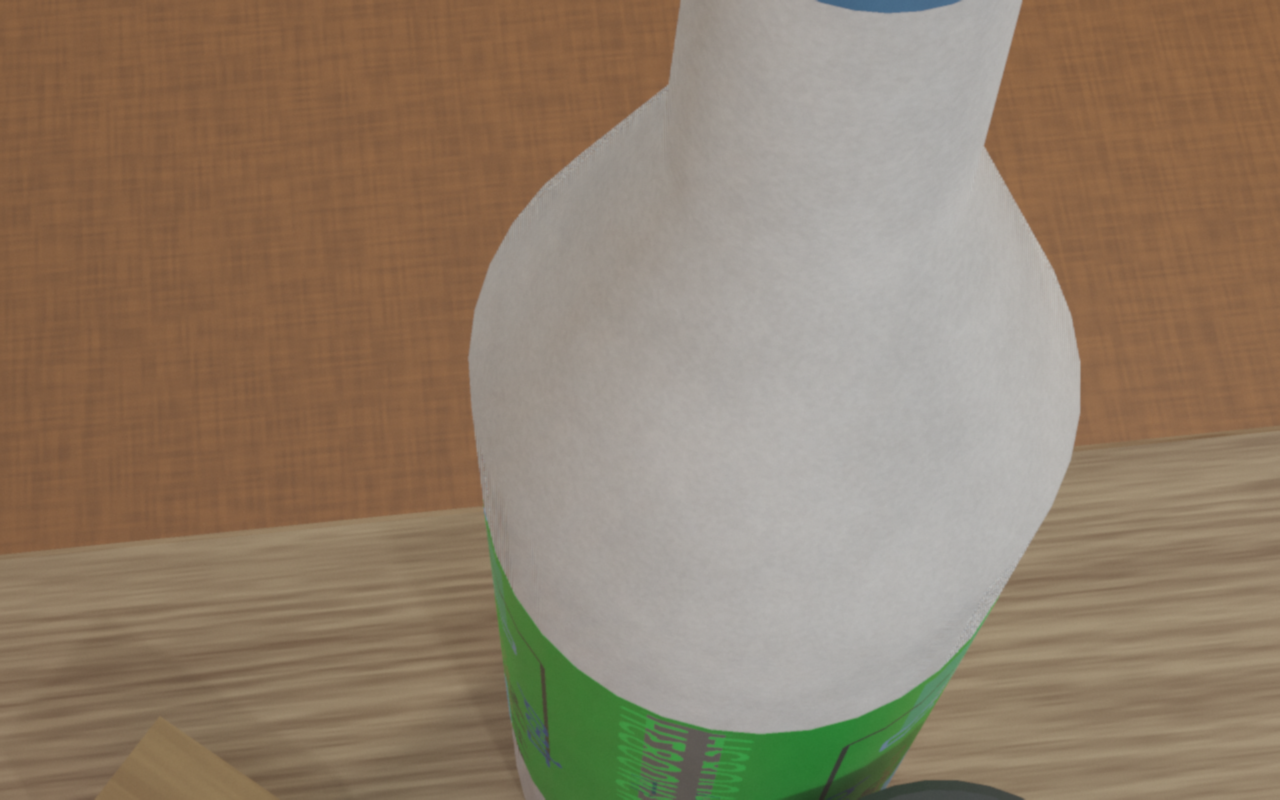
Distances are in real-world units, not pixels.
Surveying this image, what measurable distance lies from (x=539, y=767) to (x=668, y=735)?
3.31 inches

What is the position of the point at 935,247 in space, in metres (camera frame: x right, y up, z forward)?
(0.029, 0.015, 0.206)

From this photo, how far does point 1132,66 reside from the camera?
1.535 meters

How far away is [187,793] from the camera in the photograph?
0.397 metres

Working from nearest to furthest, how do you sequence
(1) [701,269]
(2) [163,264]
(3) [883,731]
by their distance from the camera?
1. (1) [701,269]
2. (3) [883,731]
3. (2) [163,264]

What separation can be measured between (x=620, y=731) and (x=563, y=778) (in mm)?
58

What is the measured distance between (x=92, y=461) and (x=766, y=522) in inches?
48.20

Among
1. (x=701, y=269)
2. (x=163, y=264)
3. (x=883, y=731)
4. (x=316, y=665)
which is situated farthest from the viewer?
(x=163, y=264)

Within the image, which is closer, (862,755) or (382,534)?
(862,755)

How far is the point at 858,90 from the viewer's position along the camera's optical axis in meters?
0.173

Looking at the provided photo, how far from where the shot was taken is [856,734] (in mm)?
287

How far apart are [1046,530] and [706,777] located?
169mm

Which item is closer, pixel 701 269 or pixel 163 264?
pixel 701 269

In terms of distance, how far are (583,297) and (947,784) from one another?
12.0cm

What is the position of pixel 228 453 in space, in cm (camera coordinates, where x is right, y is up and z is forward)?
(-27.7, -3.6, 139.5)

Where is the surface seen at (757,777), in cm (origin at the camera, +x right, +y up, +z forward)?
(1.7, -5.4, 29.9)

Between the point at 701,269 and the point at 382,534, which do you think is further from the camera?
the point at 382,534

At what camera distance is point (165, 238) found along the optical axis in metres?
1.458

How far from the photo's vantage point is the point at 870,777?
0.329 meters

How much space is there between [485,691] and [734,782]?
13.7cm

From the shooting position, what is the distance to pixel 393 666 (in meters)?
0.432

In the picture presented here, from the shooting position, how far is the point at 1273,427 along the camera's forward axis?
461mm

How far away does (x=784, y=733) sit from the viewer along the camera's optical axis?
27.6 centimetres
